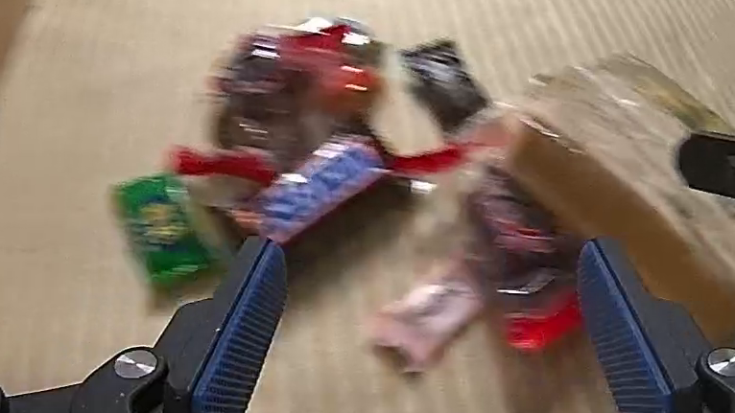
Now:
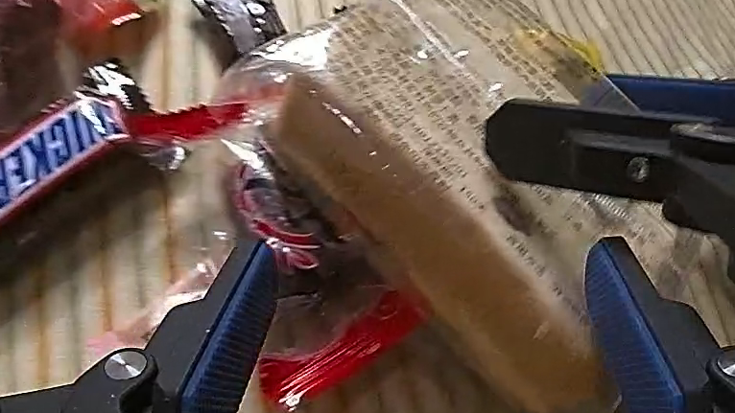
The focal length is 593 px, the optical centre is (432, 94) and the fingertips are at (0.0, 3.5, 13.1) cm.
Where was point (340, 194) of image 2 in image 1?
[564, 204]
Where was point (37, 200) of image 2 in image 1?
[325, 217]
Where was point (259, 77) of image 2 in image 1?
[493, 123]
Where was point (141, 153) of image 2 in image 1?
[397, 183]
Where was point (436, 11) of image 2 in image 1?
[606, 76]
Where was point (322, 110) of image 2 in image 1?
[552, 143]
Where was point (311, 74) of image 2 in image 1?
[539, 119]
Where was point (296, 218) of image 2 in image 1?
[531, 221]
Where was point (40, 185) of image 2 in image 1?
[327, 206]
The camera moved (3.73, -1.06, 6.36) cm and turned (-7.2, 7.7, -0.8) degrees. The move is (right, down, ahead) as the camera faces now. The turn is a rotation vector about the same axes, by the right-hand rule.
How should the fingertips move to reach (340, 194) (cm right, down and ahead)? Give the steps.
Same point in image 1: (564, 204)
Lens distortion: small
Corrected for the turn = (564, 204) rotated by (7.2, -7.7, 0.8) degrees = (480, 128)
Disparity in x = 480 - 340 = 140 px
Pixels from centre = 480 - 432 = 48 px
Depth = (focal length * move right - pixels from centre * move ahead) / disparity = (593 * 3.73 - 48 * 6.36) / 140 = (2211.89 - 305.28) / 140 = 1906.61 / 140 = 13.6 cm
Right of the camera = (x - centre x) * depth / focal length = (340 - 432) * 13.6 / 593 = -2.1 cm
Down from the camera = (y - centre y) * depth / focal length = (194 - 94) * 13.6 / 593 = 2.3 cm
From the fingertips = (right, down, depth) - fingertips = (-2.1, 2.3, 13.6) - (0.0, 3.5, 13.1) = (-2.1, -1.2, 0.5) cm
Between the fingers? maybe
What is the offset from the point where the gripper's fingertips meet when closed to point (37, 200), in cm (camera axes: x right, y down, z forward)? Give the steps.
Same point in image 1: (325, 217)
Lens distortion: too large to triangulate
Depth by eye ~ 12.2 cm
Right of the camera ~ -9.8 cm
Down from the camera ~ 2.7 cm
From the fingertips = (right, down, depth) - fingertips = (-9.8, 2.7, 12.2) - (0.0, 3.5, 13.1) = (-9.8, -0.8, -0.9) cm
Between the fingers? no
